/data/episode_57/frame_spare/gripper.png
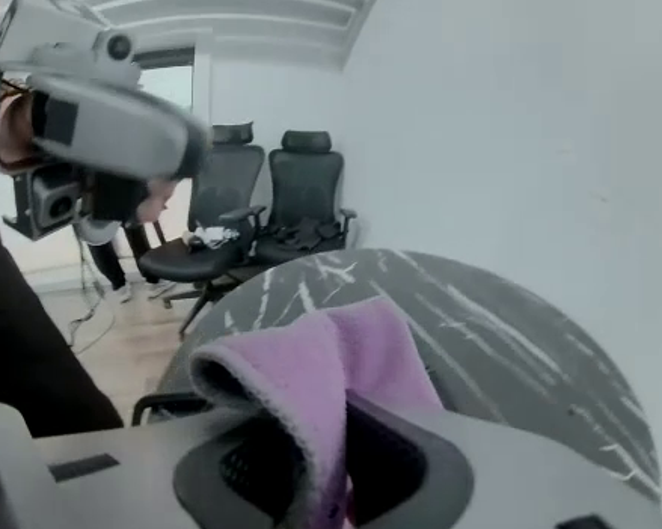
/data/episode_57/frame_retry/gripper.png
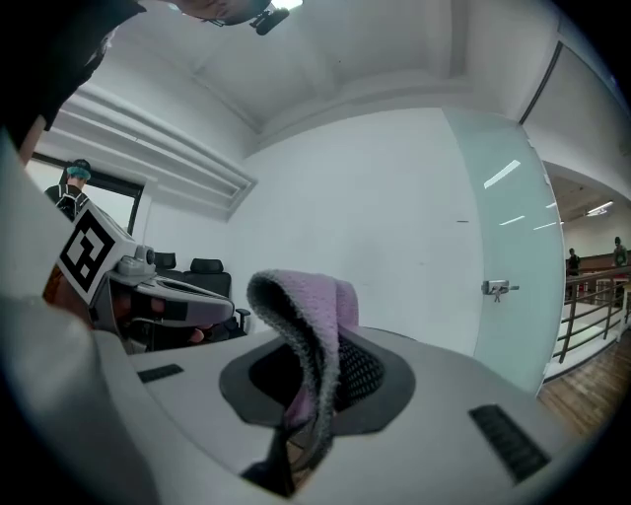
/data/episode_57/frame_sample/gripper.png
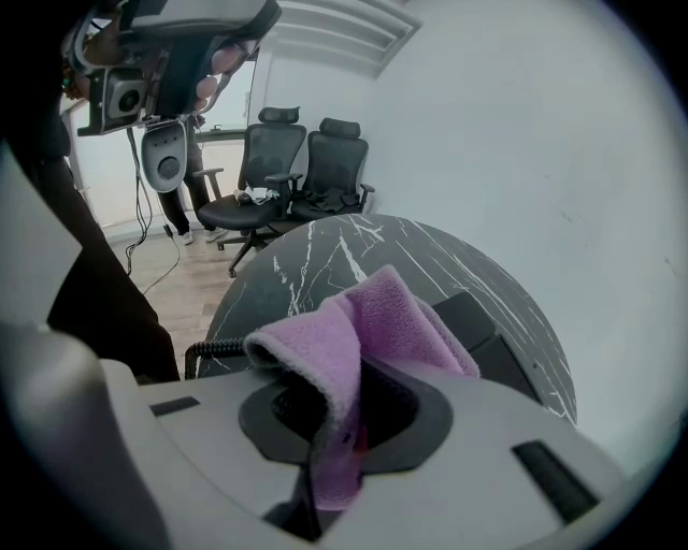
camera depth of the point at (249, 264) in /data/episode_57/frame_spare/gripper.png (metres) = 1.2
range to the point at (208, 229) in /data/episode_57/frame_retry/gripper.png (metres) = 1.5
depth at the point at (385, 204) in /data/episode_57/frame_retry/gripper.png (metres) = 1.0
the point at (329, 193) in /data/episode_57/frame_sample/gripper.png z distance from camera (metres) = 1.2
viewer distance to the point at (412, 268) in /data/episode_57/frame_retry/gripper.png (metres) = 0.8
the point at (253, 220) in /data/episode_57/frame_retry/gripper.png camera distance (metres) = 1.5
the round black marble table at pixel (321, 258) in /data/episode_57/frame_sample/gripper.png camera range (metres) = 0.3
